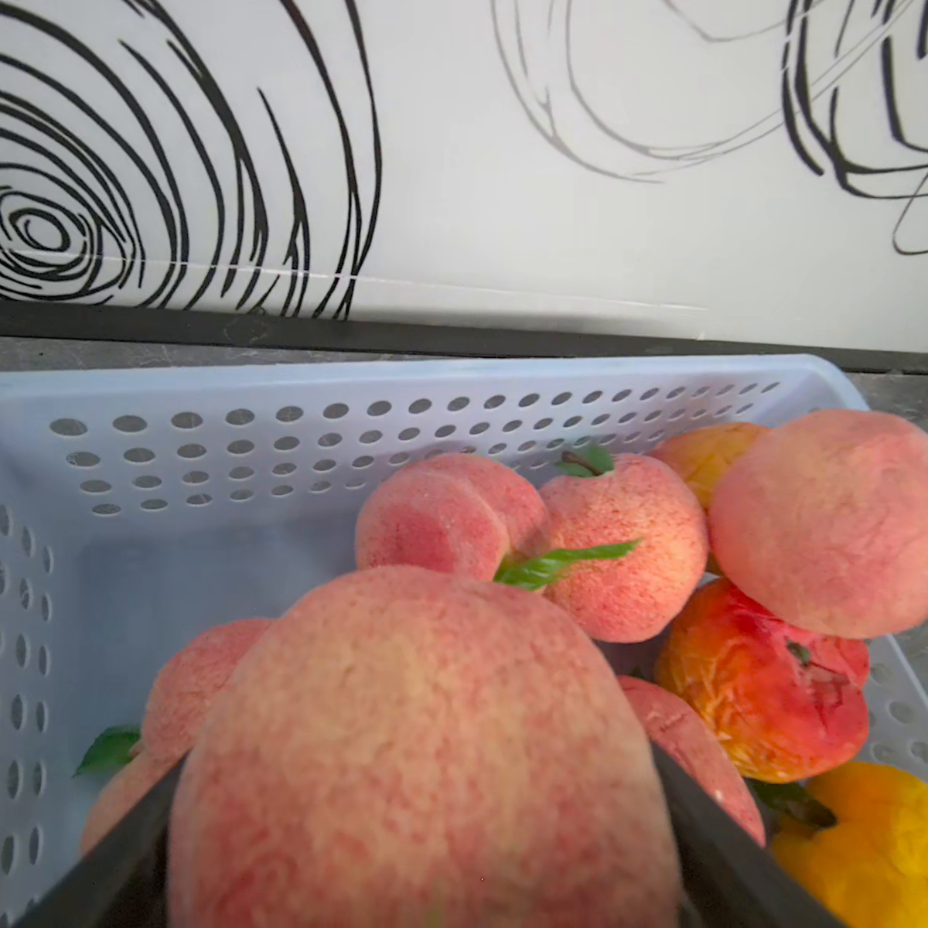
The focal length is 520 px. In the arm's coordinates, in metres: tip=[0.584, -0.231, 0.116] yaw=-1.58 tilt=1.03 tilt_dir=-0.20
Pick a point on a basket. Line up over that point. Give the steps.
Basket: at (102, 510)
Going straight down, the gripper lands at: (420, 762)
Error right in the picture ≈ -0.087 m
Error up in the picture ≈ 0.072 m
Picture right, in the arm's axes = (cos(yaw), sin(yaw)) = (cos(-1.58), sin(-1.58)) = (-0.009, -1.000)
Picture up, in the arm's axes = (-sin(yaw), cos(yaw)) = (1.000, -0.009)
Move = error right × picture right + error up × picture up = -0.087 × (-0.009, -1.000) + 0.072 × (1.000, -0.009) = (0.073, 0.086) m
New position = tip + move = (0.584, -0.231) + (0.073, 0.086) = (0.657, -0.145) m
Distance to move = √(0.073² + 0.086²) = 0.113 m
Lined up already (within 0.02 m)? 0.113 ≥ 0.02, so no
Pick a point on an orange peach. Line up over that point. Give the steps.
Orange peach: at (767, 678)
Going straight down, the gripper lands at: (420, 762)
Error right in the picture ≈ 0.139 m
Error up in the picture ≈ 0.027 m
Picture right, in the arm's axes = (cos(yaw), sin(yaw)) = (cos(-1.58), sin(-1.58)) = (-0.009, -1.000)
Picture up, in the arm's axes = (-sin(yaw), cos(yaw)) = (1.000, -0.009)
Move = error right × picture right + error up × picture up = 0.139 × (-0.009, -1.000) + 0.027 × (1.000, -0.009) = (0.026, -0.139) m
New position = tip + move = (0.584, -0.231) + (0.026, -0.139) = (0.610, -0.370) m
Distance to move = √(0.026² + (-0.139)²) = 0.141 m
Lined up already (within 0.02 m)? 0.141 ≥ 0.02, so no
